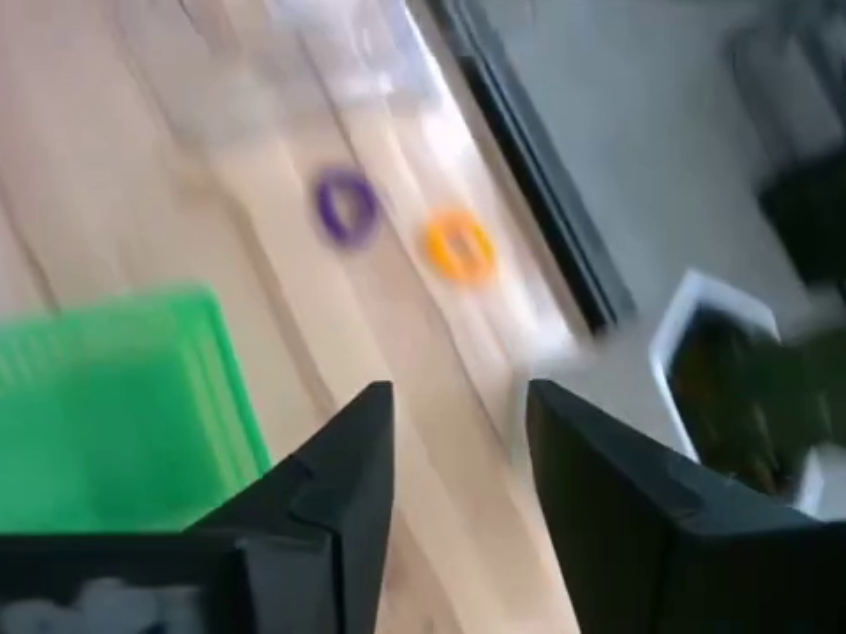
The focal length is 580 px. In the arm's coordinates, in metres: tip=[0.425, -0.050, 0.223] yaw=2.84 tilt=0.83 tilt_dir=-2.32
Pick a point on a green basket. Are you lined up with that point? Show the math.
Green basket: at (60, 423)
Going straight down, the gripper lands at: (252, 491)
Offset right in the image ≈ -0.095 m
Offset up in the image ≈ 0.028 m
Image right, in the arm's axes = (cos(yaw), sin(yaw)) = (cos(2.84), sin(2.84)) = (-0.955, 0.297)
Image up, in the arm's axes = (-sin(yaw), cos(yaw)) = (-0.297, -0.955)
Move = offset right * image right + offset up * image up = -0.095 * (-0.955, 0.297) + 0.028 * (-0.297, -0.955) = (0.082, -0.055) m
Target = tip + move = (0.425, -0.050) + (0.082, -0.055) = (0.507, -0.105) m
Length of the move = sqrt(0.082^2 + (-0.055)^2) = 0.099 m
Lined up (within 0.02 m)? 0.099 >= 0.02, so no
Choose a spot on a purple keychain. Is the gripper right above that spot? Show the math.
Purple keychain: at (342, 182)
Going straight down, the gripper lands at: (252, 491)
Offset right in the image ≈ 0.041 m
Offset up in the image ≈ 0.205 m
Image right, in the arm's axes = (cos(yaw), sin(yaw)) = (cos(2.84), sin(2.84)) = (-0.955, 0.297)
Image up, in the arm's axes = (-sin(yaw), cos(yaw)) = (-0.297, -0.955)
Move = offset right * image right + offset up * image up = 0.041 * (-0.955, 0.297) + 0.205 * (-0.297, -0.955) = (-0.100, -0.184) m
Target = tip + move = (0.425, -0.050) + (-0.100, -0.184) = (0.325, -0.234) m
Length of the move = sqrt((-0.100)^2 + (-0.184)^2) = 0.209 m
Lined up (within 0.02 m)? 0.209 >= 0.02, so no
